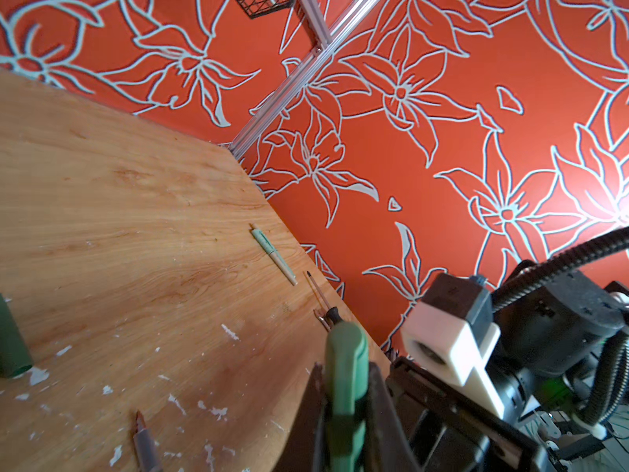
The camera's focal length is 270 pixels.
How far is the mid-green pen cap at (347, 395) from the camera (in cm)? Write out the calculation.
Real span ≈ 1.1 cm
Edge pixels: (326, 395), (365, 395)
Span in pixels = 365 − 326 = 39 px
Distance from the camera = focal length × real span ÷ span in pixels = 270 × 1.1 ÷ 39 = 7.6 cm
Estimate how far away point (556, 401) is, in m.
0.23
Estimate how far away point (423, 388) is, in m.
0.19
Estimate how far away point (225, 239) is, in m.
0.47
